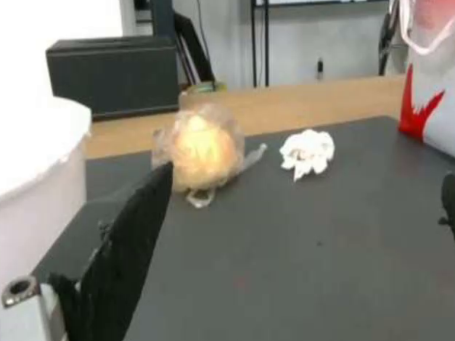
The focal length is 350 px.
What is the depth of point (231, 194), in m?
0.379
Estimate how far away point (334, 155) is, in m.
0.460
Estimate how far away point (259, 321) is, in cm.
24.0
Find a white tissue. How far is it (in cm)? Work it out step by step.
Location: (307, 151)
Edges: (283, 160), (334, 145)
Apparent size = sqrt((334 - 283)^2 + (160 - 145)^2) = 53 px
Real size: about 6.4 cm
Depth = focal length * real size / apparent size = 350 * 6.4 / 53 = 42.3 cm
